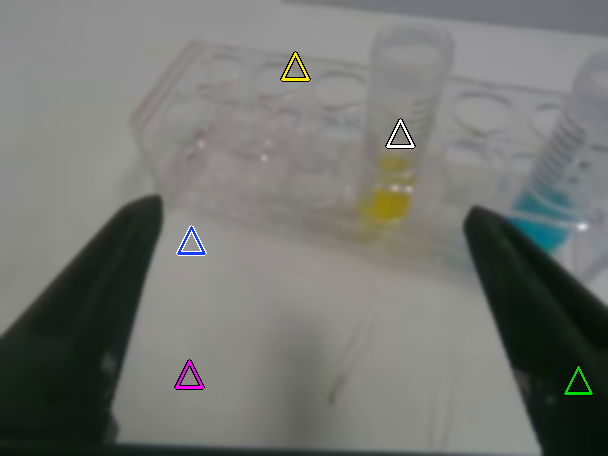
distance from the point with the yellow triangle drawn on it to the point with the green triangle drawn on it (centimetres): 32.5
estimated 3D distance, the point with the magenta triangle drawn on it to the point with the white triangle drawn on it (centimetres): 16.2
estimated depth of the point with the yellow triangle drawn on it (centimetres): 35.1
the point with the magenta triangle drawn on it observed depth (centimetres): 21.4
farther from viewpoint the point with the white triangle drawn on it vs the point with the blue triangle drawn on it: point with the blue triangle drawn on it
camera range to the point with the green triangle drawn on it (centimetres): 7.7
